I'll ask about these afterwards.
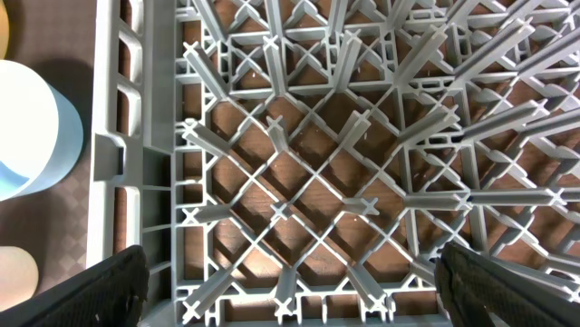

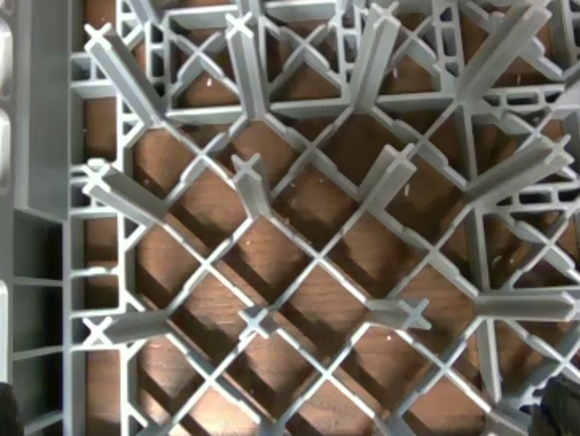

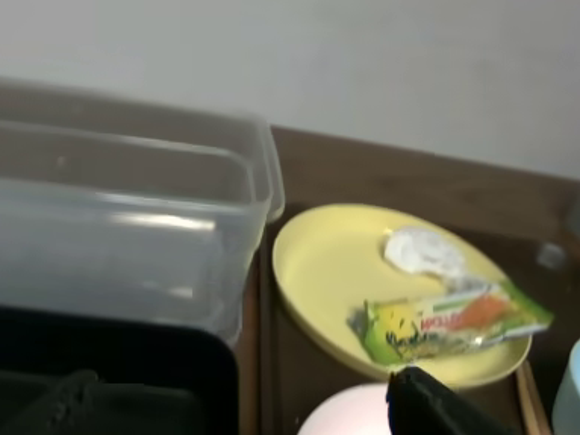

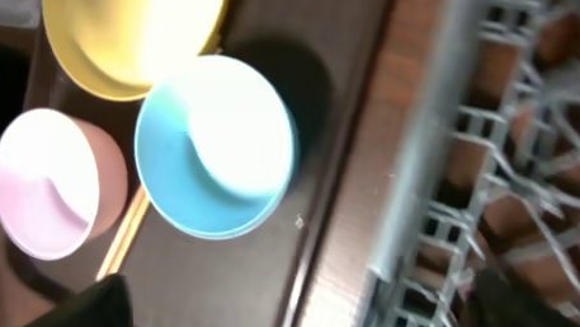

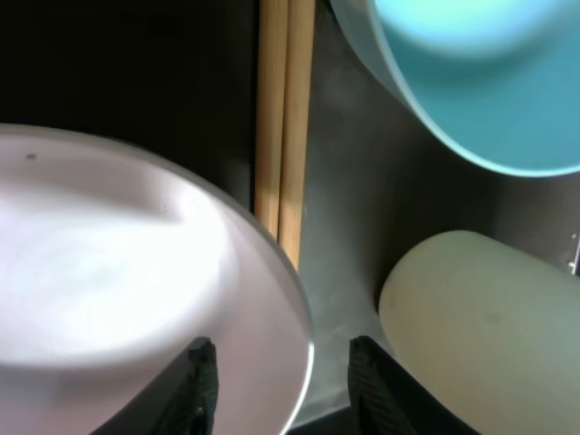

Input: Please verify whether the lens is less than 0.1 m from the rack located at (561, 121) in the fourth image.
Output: no
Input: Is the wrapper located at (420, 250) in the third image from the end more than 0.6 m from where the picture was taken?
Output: no
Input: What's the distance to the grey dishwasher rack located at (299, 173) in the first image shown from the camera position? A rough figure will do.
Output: roughly 0.26 m
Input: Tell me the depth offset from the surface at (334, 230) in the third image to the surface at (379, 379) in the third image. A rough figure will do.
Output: roughly -0.11 m
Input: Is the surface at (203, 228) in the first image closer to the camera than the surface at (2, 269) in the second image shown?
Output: no
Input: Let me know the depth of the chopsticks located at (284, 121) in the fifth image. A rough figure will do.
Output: roughly 0.12 m
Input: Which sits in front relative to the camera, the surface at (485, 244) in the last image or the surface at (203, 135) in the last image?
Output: the surface at (203, 135) in the last image
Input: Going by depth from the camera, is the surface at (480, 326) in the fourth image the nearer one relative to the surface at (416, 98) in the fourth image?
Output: yes
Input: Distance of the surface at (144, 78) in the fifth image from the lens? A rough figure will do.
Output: roughly 0.10 m
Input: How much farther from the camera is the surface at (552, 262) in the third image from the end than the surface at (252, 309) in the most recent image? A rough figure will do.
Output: 0.34 m
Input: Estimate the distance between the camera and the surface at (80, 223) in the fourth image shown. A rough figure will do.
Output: roughly 0.37 m
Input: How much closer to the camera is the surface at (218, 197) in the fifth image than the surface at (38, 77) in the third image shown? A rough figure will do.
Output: 0.48 m
